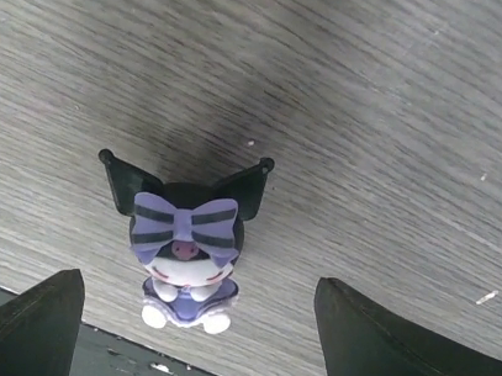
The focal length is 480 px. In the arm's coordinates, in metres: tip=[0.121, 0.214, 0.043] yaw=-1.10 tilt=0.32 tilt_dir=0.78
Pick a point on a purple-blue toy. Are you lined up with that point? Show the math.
Purple-blue toy: at (185, 224)
Going straight down, the gripper lands at: (196, 283)
Gap right in the picture ≈ -0.002 m
Gap up in the picture ≈ 0.022 m
Picture right, in the arm's axes = (cos(yaw), sin(yaw)) = (cos(-1.10), sin(-1.10)) = (0.454, -0.891)
Picture up, in the arm's axes = (-sin(yaw), cos(yaw)) = (0.891, 0.454)
Move = gap right · picture right + gap up · picture up = -0.002 · (0.454, -0.891) + 0.022 · (0.891, 0.454) = (0.019, 0.012) m
Goal = tip + move = (0.121, 0.214) + (0.019, 0.012) = (0.140, 0.226) m
Distance to move = √(0.019² + 0.012²) = 0.022 m
Lined up (within 0.02 m)? 0.022 ≥ 0.02, so no
